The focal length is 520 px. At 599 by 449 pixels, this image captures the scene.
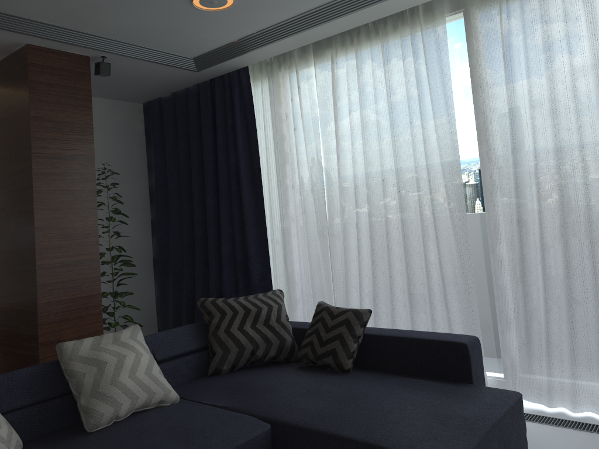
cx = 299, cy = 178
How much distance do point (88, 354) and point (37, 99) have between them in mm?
1915

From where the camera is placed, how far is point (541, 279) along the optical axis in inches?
118

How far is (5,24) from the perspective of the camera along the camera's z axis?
3.19 meters

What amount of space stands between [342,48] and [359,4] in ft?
2.16

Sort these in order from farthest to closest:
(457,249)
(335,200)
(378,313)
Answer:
(335,200), (378,313), (457,249)

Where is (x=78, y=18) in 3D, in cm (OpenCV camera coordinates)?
(-137, -99, 321)

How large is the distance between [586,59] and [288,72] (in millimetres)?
2178

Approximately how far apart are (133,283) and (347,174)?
257 cm

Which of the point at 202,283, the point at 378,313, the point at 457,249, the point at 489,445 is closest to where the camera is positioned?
the point at 489,445

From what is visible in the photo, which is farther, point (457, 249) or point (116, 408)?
point (457, 249)

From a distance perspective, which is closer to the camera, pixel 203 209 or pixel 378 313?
pixel 378 313

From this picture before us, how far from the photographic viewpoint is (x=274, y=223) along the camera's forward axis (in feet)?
14.3

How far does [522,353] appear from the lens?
3.05 meters

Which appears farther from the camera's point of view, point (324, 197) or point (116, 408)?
point (324, 197)

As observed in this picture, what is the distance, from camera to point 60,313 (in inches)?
138

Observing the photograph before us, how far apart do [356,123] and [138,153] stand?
2546 mm

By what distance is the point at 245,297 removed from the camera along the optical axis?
3.38 m

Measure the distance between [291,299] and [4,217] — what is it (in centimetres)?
223

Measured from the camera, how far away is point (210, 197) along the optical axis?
4.72 meters

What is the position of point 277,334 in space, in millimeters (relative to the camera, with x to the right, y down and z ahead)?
(-137, 971, 3221)

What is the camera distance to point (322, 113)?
407cm

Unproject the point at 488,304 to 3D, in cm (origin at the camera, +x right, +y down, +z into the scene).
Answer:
(122, 81, 333)

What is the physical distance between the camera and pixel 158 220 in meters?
5.24
